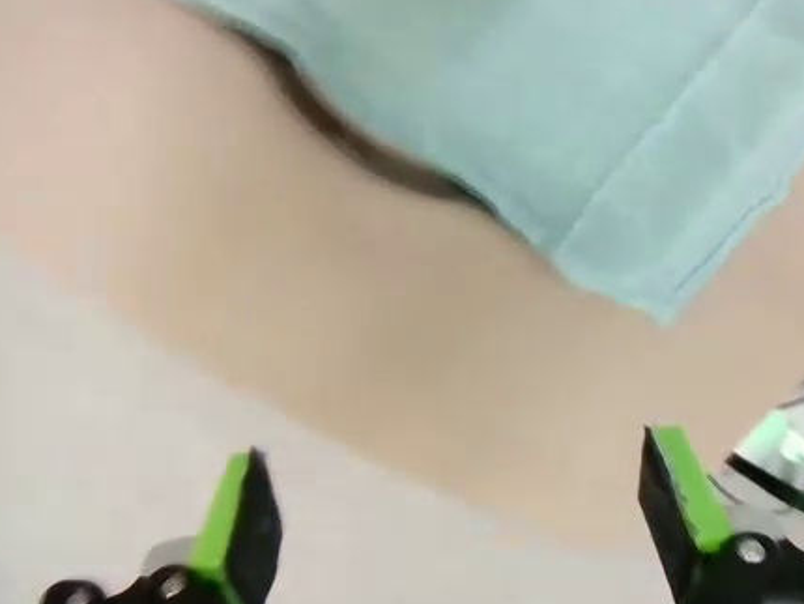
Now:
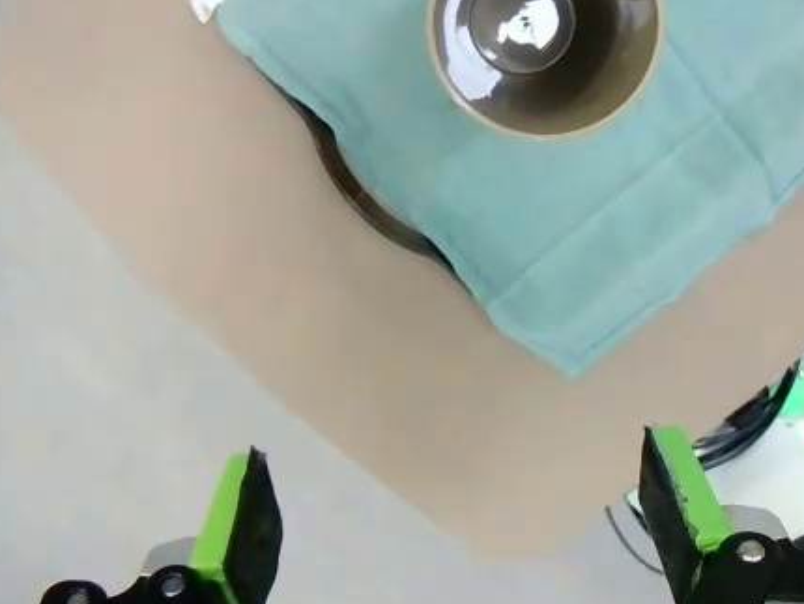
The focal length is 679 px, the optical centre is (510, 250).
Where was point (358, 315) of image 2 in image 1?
[375, 301]
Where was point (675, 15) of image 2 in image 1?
out of view
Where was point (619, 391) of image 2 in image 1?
[724, 330]
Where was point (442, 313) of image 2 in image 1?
[487, 275]
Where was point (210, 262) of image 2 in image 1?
[166, 273]
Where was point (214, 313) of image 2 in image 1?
[186, 338]
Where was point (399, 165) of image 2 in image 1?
[394, 85]
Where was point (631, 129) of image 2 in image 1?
out of view
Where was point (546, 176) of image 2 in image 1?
[597, 65]
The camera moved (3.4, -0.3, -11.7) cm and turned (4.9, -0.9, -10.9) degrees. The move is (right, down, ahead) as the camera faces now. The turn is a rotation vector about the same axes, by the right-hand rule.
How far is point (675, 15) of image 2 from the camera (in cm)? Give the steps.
Match in image 1: out of view, so can't triangulate
Depth: about 39.0 cm
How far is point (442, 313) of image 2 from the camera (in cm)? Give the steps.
Match in image 1: (487, 275)
Lens distortion: small
With the camera's turn undone = (487, 275) rotated by (-4.9, 0.9, 10.9) degrees = (488, 329)
Shift in x = 488 - 442 = 46 px
Pixels from centre = 488 - 510 = -22 px
Depth = (focal length * move right - pixels from centre * move ahead) / shift = (679 * 3.4 - (-22) * (-11.7)) / 46 = (2308.6 - 257.4) / 46 = 2051.2 / 46 = 44.6 cm
